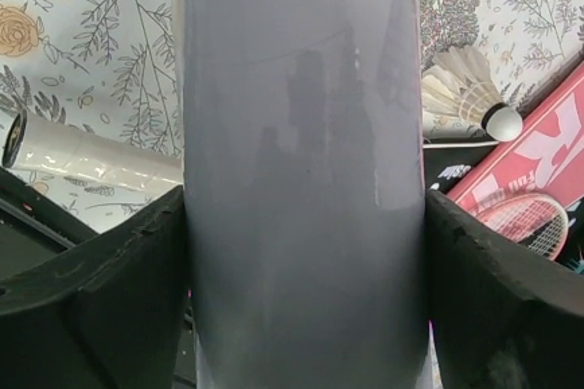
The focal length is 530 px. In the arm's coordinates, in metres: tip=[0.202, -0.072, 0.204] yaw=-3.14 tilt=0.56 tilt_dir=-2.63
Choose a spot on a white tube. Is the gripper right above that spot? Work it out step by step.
White tube: at (45, 146)
Spot straight below the gripper: (307, 198)
Offset right in the image ≈ -0.068 m
Offset up in the image ≈ -0.057 m (as if seen from straight overhead; perspective puts the point's pixel above the landing spot)
Image right, in the arm's axes = (cos(yaw), sin(yaw)) = (cos(-3.14), sin(-3.14)) = (-1.000, -0.002)
Image up, in the arm's axes = (-sin(yaw), cos(yaw)) = (0.002, -1.000)
Move = offset right × image right + offset up × image up = -0.068 × (-1.000, -0.002) + (-0.057) × (0.002, -1.000) = (0.068, 0.057) m
New position = tip + move = (0.202, -0.072) + (0.068, 0.057) = (0.270, -0.015) m
Length of the move = √(0.068² + 0.057²) = 0.089 m
Lined up (within 0.02 m)? 0.089 ≥ 0.02, so no
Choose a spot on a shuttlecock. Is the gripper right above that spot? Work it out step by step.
Shuttlecock: at (460, 90)
Spot straight below the gripper: (307, 198)
Offset right in the image ≈ 0.225 m
Offset up in the image ≈ -0.108 m (as if seen from straight overhead; perspective puts the point's pixel above the landing spot)
Image right, in the arm's axes = (cos(yaw), sin(yaw)) = (cos(-3.14), sin(-3.14)) = (-1.000, -0.002)
Image up, in the arm's axes = (-sin(yaw), cos(yaw)) = (0.002, -1.000)
Move = offset right × image right + offset up × image up = 0.225 × (-1.000, -0.002) + (-0.108) × (0.002, -1.000) = (-0.225, 0.108) m
New position = tip + move = (0.202, -0.072) + (-0.225, 0.108) = (-0.023, 0.036) m
Length of the move = √((-0.225)² + 0.108²) = 0.250 m
Lined up (within 0.02 m)? 0.250 ≥ 0.02, so no
